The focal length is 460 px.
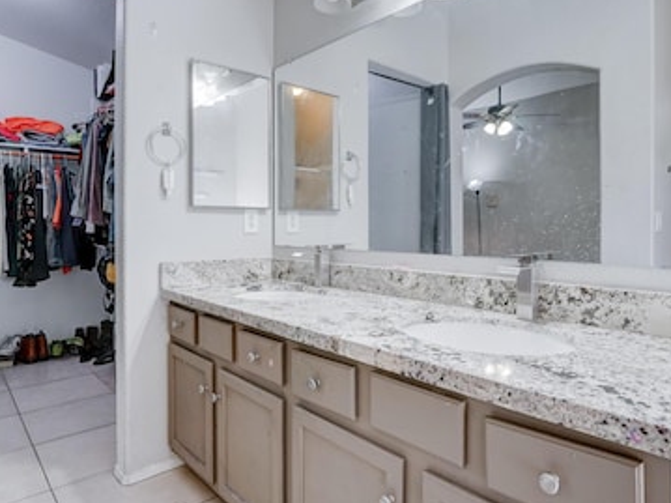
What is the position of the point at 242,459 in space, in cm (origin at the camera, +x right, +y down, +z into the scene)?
(-31, 69, 160)

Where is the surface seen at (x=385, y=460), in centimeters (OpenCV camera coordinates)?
(12, 48, 109)

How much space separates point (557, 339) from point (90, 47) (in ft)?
12.5

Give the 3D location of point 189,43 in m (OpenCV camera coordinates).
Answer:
(-0.64, -0.93, 2.01)

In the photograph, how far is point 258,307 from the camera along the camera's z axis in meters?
1.57

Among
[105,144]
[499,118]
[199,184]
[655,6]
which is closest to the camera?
[655,6]

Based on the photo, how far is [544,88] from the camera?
1.35m

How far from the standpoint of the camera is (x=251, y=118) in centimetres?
224

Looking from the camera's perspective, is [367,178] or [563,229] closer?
[563,229]

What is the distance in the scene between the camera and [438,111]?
5.45ft

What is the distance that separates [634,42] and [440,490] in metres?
1.20

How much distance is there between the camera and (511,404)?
81cm

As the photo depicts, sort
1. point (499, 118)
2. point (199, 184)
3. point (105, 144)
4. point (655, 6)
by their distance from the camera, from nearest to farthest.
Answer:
1. point (655, 6)
2. point (499, 118)
3. point (199, 184)
4. point (105, 144)

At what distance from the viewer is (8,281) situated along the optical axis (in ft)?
11.9

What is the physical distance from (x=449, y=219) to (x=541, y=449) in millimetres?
971

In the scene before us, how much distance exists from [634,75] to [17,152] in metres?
3.90

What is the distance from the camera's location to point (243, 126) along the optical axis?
221 cm

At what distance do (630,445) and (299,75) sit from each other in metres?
1.98

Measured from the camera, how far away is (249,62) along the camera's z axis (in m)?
2.22

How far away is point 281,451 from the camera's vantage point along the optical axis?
1.41 m

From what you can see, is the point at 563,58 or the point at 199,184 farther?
the point at 199,184

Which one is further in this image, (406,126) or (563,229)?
(406,126)

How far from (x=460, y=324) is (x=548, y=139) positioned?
0.62 meters
